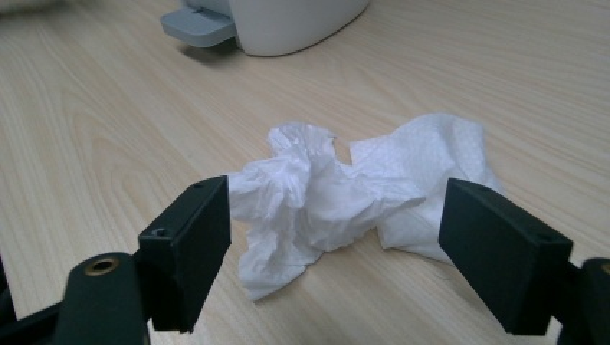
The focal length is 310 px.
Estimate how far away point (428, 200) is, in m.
0.147
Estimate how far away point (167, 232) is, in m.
0.066
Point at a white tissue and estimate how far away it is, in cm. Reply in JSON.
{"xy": [312, 200], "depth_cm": 13.2}
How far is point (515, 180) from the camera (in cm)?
17.3
